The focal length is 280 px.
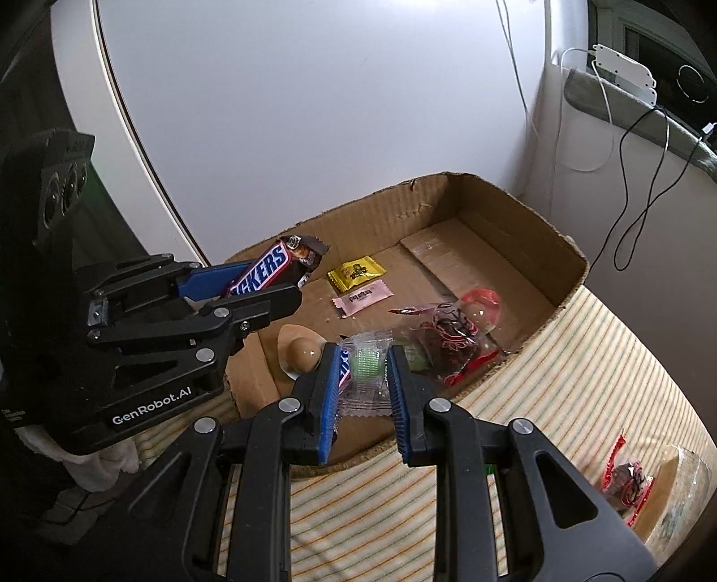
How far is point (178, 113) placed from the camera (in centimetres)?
14.6

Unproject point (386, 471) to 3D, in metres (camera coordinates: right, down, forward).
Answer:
(0.017, 0.122, 0.149)

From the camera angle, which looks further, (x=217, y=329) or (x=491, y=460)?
(x=217, y=329)

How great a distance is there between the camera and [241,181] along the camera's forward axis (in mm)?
218

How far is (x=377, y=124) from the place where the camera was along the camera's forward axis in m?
0.26

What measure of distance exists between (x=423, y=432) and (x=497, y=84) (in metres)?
0.45

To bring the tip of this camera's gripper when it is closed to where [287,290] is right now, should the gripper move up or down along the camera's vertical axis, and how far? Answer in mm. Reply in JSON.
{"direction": "up", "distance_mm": 33}

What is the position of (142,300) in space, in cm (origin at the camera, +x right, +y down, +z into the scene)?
(-12.3, 1.0, 12.0)

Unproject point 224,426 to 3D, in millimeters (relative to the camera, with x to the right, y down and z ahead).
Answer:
(-42, 44, 69)

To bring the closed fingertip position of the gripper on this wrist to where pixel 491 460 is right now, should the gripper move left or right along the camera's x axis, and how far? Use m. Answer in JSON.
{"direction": "right", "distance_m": 0.038}

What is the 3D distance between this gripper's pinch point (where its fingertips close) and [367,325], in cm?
9.0

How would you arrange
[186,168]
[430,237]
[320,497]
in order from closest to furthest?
[320,497], [186,168], [430,237]

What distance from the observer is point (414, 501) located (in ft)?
0.43

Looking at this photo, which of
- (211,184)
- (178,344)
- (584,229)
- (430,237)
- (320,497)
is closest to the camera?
(178,344)

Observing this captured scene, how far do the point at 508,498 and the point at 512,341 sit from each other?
0.16 meters

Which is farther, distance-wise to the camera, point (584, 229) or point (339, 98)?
point (584, 229)

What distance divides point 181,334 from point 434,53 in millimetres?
344

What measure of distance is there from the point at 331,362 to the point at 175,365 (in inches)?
2.33

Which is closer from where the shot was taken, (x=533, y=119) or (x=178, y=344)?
(x=178, y=344)

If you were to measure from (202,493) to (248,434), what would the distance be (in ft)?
0.09

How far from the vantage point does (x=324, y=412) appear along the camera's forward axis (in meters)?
0.08

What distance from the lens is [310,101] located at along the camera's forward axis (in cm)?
20.3

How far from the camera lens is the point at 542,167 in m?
0.45

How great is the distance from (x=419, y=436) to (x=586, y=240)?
600 millimetres

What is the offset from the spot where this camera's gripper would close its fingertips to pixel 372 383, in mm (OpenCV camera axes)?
(4, 8, -13)

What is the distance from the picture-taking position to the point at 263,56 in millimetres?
153

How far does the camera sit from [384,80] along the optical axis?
0.732ft
